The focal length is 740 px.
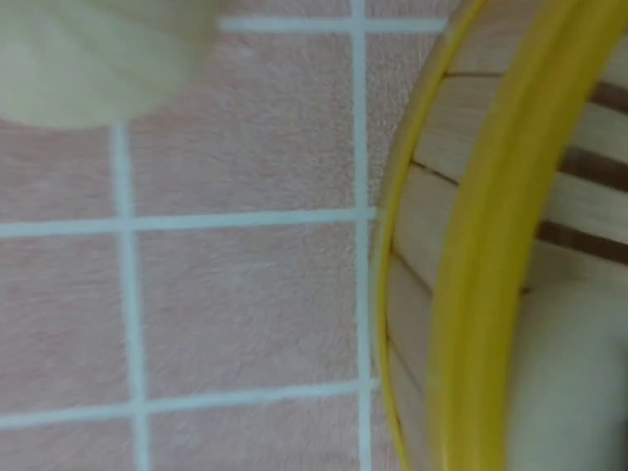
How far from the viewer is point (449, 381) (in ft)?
0.35

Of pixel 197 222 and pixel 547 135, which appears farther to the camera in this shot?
pixel 197 222

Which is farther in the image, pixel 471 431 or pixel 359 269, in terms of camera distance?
pixel 359 269

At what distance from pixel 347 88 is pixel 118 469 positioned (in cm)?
9.5

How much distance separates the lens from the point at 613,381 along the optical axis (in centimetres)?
10.8

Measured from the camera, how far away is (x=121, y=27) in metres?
0.15

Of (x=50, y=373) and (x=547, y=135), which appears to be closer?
(x=547, y=135)

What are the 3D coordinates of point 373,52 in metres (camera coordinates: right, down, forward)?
(0.012, -0.038, 0.155)

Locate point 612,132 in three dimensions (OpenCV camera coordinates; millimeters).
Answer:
(57, -20, 138)

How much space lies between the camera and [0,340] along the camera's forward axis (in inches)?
6.25

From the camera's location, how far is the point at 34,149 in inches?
6.03

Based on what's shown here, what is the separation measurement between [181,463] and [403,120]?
89 millimetres

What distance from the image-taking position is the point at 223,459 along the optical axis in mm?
167

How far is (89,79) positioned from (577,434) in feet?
0.36

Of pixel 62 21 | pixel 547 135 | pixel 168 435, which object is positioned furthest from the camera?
pixel 168 435

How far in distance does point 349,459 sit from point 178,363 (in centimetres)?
4.4

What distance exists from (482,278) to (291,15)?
0.250 feet

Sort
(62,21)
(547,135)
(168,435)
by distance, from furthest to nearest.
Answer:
1. (168,435)
2. (62,21)
3. (547,135)

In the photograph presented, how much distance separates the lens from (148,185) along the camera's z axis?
15.6cm

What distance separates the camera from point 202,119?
15.5 cm

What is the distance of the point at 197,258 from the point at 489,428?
7.7cm

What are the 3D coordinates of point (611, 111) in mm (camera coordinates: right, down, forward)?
(56, -23, 137)

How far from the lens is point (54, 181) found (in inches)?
6.08
